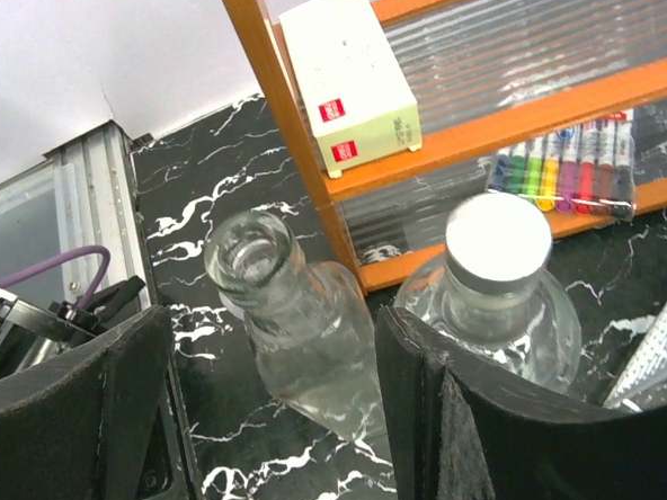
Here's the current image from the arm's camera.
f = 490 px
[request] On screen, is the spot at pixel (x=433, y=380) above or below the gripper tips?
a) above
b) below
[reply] b) below
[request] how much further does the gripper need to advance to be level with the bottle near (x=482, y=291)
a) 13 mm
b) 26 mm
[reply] a) 13 mm
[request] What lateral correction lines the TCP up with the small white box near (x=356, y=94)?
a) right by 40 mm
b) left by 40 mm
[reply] a) right by 40 mm
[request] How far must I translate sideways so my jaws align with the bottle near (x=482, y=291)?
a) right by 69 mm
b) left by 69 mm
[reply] a) right by 69 mm
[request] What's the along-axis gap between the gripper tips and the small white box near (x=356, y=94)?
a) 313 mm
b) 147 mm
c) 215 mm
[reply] b) 147 mm
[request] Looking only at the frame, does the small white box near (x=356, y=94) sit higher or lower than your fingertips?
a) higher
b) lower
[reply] a) higher
